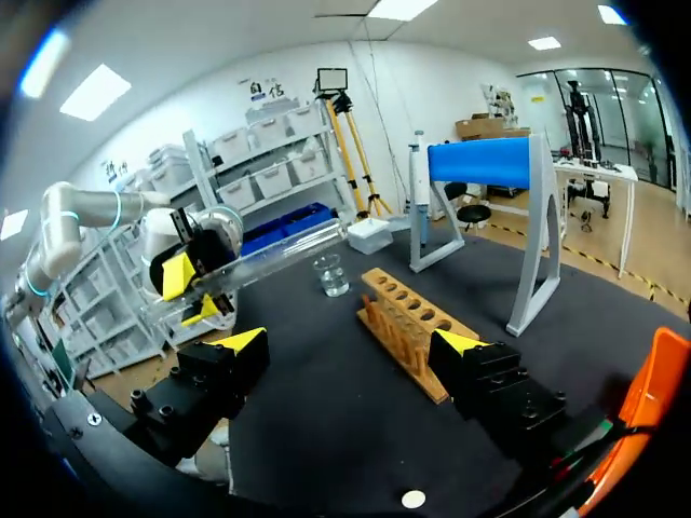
Input: Report the depth value at pixel [292, 105].
Output: 6.6 ft
Input: From the camera's point of view, which is nearer: pixel [459, 95] or pixel [457, 186]?
Output: Pixel [457, 186]
Input: depth from camera for pixel [450, 410]
Output: 0.7 ft
